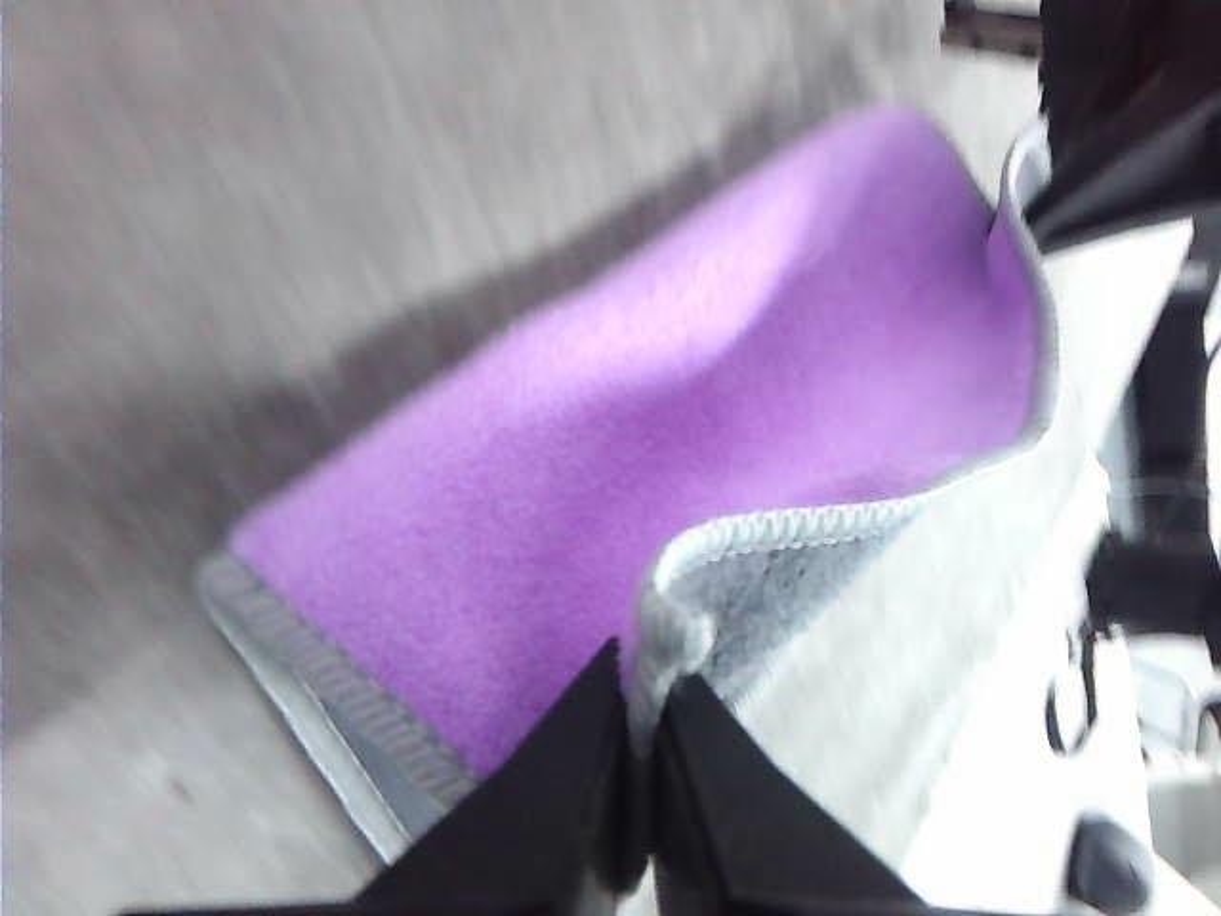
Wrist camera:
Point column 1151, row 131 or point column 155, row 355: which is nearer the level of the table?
point column 155, row 355

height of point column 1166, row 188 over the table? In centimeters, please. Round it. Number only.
9

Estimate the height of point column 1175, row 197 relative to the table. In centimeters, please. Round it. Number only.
9

